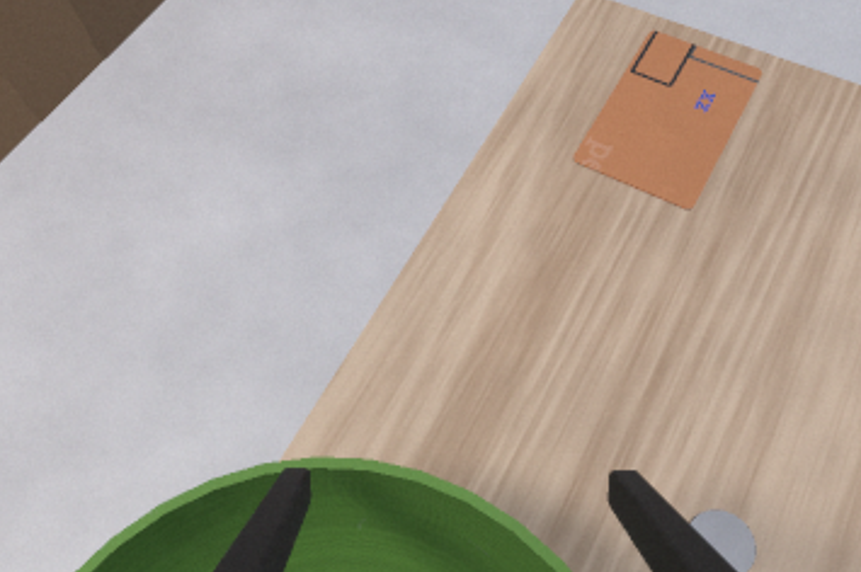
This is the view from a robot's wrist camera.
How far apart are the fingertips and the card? Roughly 8.1 inches.
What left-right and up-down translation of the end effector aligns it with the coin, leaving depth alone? Move the gripper 3.6 inches to the right and 1.5 inches down.
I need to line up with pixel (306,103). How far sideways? From here, 2.4 inches to the left.
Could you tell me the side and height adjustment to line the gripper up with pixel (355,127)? Correction is 1.5 inches to the left and 4.2 inches up.
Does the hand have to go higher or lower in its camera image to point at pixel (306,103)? Up.
